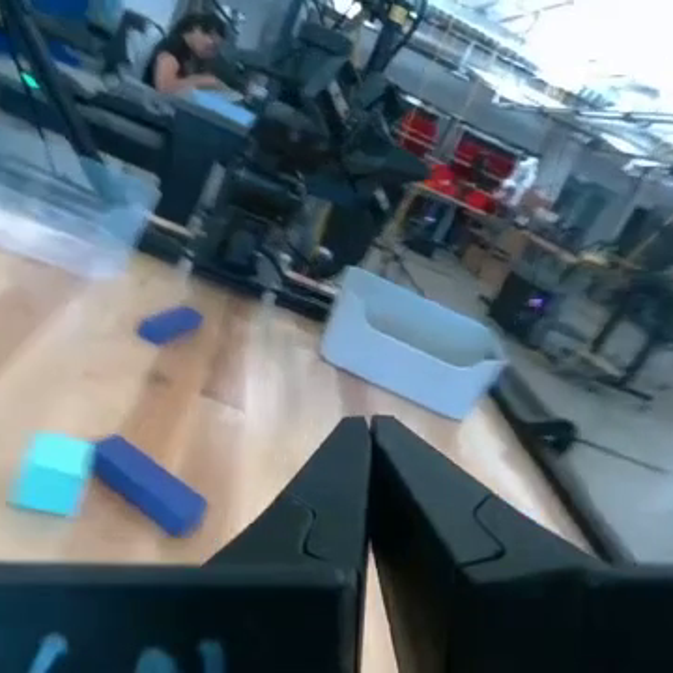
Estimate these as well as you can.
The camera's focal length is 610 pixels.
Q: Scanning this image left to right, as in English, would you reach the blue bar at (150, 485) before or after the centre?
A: Before.
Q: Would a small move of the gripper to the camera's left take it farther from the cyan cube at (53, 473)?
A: No.
